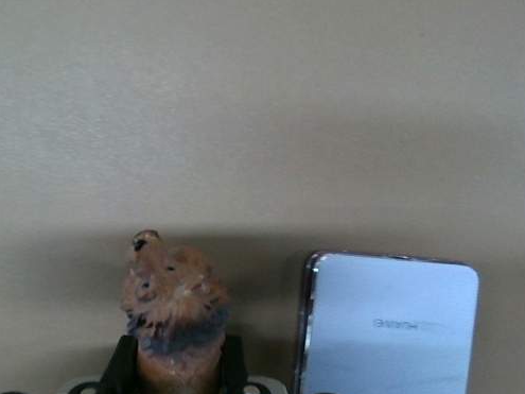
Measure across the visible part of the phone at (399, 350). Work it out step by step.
Physical span ≈ 7.9 cm
Endpoints: (298, 340), (469, 358)
Span in the image = √((469 - 298)² + (358 - 340)²) = 172 px
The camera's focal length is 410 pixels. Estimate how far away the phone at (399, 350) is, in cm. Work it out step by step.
Distance = focal length · physical span / span in the image = 410 · 7.9 / 172 = 18.8 cm
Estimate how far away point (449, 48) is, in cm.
19.1
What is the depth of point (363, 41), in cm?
18.7
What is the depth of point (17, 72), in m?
0.175
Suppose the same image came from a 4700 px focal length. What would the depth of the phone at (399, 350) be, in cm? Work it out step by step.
Distance = focal length · physical span / span in the image = 4700 · 7.9 / 172 = 215.9 cm
